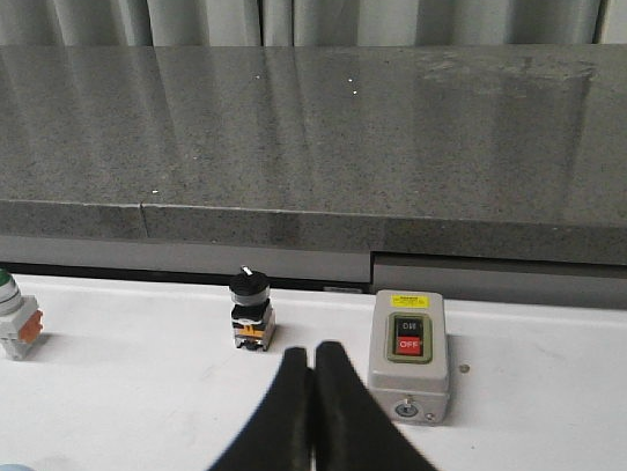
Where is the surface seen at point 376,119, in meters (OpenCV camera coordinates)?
(0.080, -0.147, 0.722)

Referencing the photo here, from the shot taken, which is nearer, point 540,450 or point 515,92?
point 540,450

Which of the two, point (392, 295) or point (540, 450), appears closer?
point (540, 450)

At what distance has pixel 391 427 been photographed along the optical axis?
82mm

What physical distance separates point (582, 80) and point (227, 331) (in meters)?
0.629

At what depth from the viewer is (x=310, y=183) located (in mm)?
575

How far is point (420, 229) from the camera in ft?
1.684

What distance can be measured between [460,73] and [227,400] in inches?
25.20

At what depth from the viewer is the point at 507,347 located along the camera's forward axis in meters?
0.497

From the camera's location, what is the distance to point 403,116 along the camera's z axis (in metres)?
0.731

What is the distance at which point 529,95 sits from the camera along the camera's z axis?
77.6cm

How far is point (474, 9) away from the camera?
103.5 cm

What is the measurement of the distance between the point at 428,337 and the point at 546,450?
11.1cm

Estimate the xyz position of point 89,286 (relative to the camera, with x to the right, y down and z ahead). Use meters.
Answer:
(-0.235, 0.053, 0.599)

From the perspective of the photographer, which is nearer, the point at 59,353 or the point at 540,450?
the point at 540,450

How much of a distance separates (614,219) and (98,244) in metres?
0.493

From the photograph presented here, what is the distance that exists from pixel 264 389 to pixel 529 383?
214mm

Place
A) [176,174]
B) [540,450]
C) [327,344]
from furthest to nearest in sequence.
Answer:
1. [176,174]
2. [540,450]
3. [327,344]

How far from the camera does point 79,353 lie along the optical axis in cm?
51.4

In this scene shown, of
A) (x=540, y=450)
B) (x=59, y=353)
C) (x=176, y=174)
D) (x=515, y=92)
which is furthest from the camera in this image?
(x=515, y=92)

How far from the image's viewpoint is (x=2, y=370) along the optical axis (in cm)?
49.9

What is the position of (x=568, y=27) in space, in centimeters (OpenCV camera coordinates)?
(44.7, -36.5, 100.8)

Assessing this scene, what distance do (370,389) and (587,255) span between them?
9.11 inches
